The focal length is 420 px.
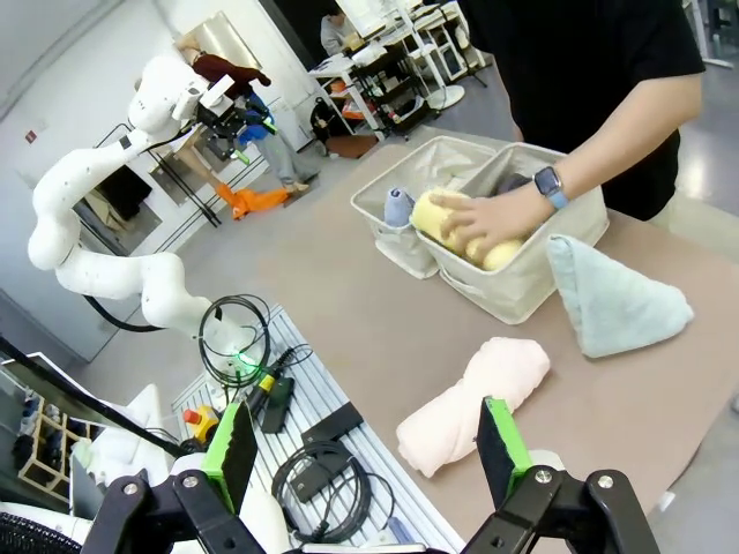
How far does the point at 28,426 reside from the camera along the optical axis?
6.877 ft

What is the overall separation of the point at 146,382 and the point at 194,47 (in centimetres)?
306.0

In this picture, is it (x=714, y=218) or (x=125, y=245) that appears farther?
(x=125, y=245)

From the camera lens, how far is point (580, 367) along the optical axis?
0.56m

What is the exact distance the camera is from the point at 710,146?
1675 millimetres

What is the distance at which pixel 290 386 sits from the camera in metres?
1.04

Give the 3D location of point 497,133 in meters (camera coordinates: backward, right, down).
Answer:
(-2.682, 0.878, -1.060)

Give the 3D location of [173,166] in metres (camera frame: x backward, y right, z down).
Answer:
(-3.933, -2.054, -1.251)

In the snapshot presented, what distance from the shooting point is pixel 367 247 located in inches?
39.57

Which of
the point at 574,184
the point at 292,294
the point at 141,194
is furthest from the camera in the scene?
the point at 141,194

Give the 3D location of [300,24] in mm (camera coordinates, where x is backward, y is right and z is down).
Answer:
(-3722, -721, -2716)

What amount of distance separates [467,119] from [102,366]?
4103 millimetres

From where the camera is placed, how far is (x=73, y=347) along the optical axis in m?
3.80

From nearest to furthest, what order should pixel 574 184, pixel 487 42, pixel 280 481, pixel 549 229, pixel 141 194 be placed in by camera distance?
pixel 574 184 < pixel 549 229 < pixel 487 42 < pixel 280 481 < pixel 141 194

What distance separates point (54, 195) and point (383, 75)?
9.485 ft

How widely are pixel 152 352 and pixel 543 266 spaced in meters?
3.37

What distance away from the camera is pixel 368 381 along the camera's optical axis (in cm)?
74.2

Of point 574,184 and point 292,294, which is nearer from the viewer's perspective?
point 574,184

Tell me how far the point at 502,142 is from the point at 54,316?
4.55 m

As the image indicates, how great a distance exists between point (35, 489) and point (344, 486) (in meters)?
2.46

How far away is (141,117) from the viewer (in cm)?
76.3

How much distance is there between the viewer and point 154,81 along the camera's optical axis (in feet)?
2.43

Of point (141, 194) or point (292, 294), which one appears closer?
point (292, 294)
